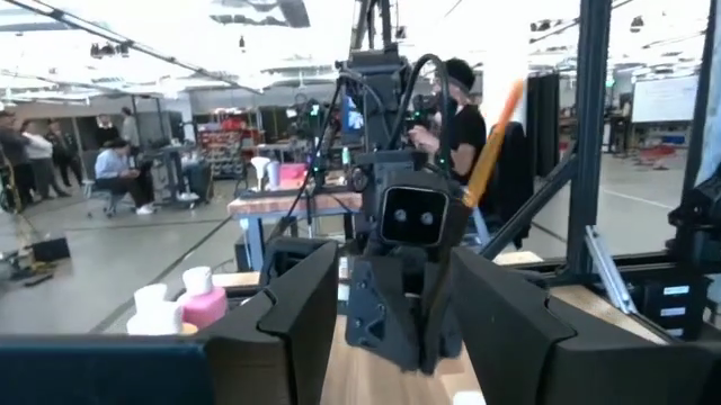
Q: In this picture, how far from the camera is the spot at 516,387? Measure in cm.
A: 6.9 cm.
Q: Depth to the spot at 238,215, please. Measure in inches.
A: 65.0 in.
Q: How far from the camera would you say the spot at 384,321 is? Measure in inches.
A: 8.5 in.
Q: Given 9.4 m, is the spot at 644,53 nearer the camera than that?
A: Yes.
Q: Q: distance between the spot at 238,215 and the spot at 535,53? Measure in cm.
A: 404.1 cm.
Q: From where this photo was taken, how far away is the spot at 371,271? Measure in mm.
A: 223 mm.
